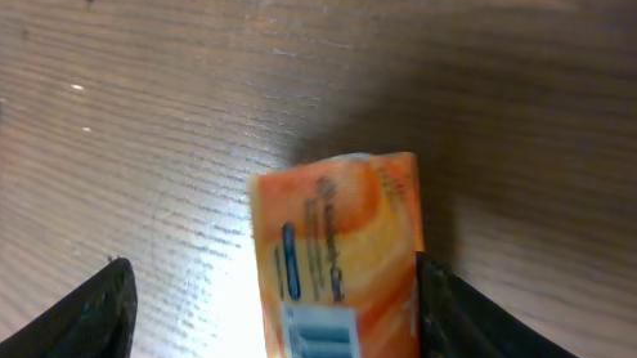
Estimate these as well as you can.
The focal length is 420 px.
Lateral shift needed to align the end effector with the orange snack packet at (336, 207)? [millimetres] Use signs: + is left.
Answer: -15
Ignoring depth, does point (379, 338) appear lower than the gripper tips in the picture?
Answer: yes
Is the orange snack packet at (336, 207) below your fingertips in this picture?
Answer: no
